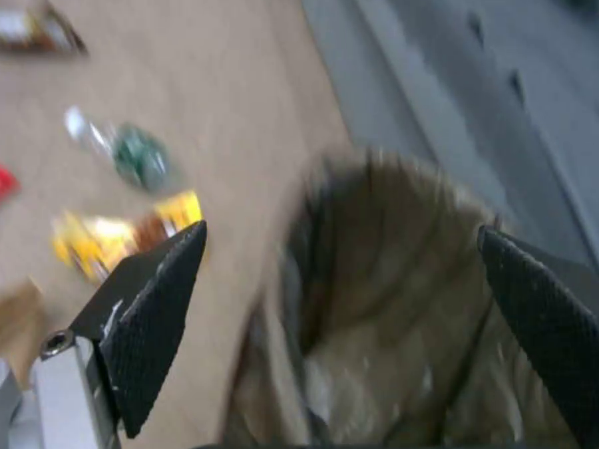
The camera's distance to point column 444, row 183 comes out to 28.8 centimeters.
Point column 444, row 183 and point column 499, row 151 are 13.0 centimeters apart.
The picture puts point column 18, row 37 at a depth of 54.4 centimeters.
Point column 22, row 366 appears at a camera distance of 33.7 centimeters.
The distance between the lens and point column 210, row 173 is 55.8 centimeters.
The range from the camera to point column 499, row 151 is 36.5 centimeters.
